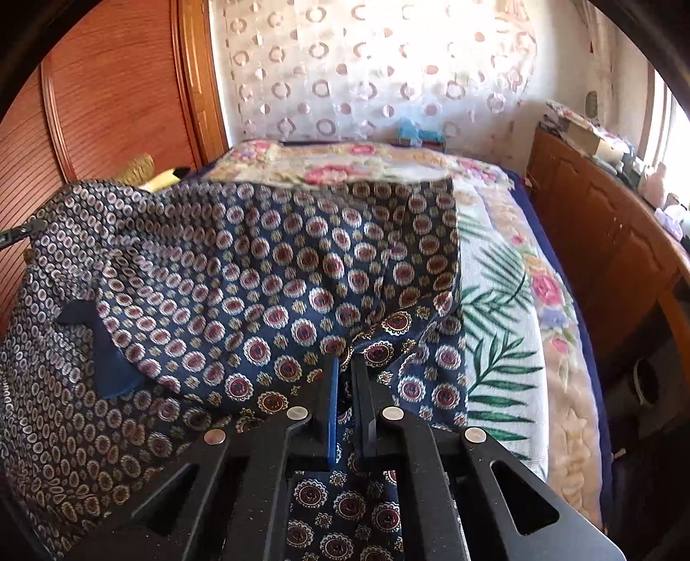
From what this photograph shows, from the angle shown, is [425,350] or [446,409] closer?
[446,409]

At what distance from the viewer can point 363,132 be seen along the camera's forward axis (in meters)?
1.66

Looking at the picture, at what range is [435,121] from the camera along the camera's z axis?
1473 millimetres

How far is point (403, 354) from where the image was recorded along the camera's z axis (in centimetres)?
14.0

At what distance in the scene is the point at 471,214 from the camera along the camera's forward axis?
743 mm

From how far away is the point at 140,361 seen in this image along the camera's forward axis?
144 millimetres

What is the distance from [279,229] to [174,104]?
1229 mm

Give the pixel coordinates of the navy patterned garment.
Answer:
(276,276)

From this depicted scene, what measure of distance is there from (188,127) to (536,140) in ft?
7.09

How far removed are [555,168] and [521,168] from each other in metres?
0.42

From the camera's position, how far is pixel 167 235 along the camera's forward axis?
24.5 centimetres

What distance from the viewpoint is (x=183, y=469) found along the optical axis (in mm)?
48

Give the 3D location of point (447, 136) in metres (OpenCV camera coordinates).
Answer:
(0.715, -1.102, 1.515)

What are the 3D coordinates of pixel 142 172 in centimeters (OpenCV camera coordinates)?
(-32.2, -19.2, 29.4)

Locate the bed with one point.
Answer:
(500, 311)

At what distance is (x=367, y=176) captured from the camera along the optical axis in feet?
3.03

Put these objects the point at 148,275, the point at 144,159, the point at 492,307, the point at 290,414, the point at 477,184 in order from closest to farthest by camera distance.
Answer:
1. the point at 290,414
2. the point at 492,307
3. the point at 148,275
4. the point at 144,159
5. the point at 477,184

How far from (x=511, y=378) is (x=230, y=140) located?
98.03 inches

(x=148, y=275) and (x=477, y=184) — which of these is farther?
(x=477, y=184)
